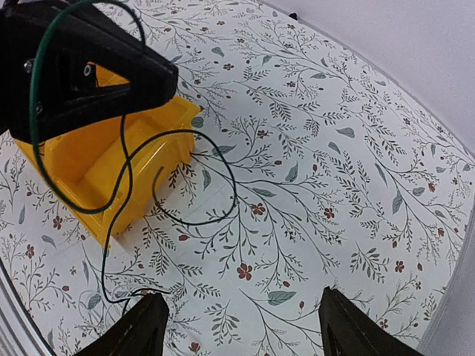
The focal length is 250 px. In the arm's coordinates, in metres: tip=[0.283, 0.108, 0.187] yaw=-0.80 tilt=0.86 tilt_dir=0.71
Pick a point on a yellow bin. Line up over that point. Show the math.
Yellow bin: pixel (83, 159)
Where the gripper would land: (230, 291)
Gap right in the picture ≈ -0.188 m
Gap up in the picture ≈ 0.148 m
Picture right, in the arm's axes = (cos(yaw), sin(yaw)) = (cos(-0.80), sin(-0.80)) = (0.697, -0.717)
Picture up, in the arm's axes = (-sin(yaw), cos(yaw)) = (0.717, 0.697)
Move = gap right × picture right + gap up × picture up = -0.188 × (0.697, -0.717) + 0.148 × (0.717, 0.697) = (-0.025, 0.238) m
Target = tip + move = (0.283, 0.108) + (-0.025, 0.238) = (0.258, 0.346) m
Distance to move = √((-0.025)² + 0.238²) = 0.239 m
Lined up before the move (within 0.02 m)? 0.239 ≥ 0.02, so no
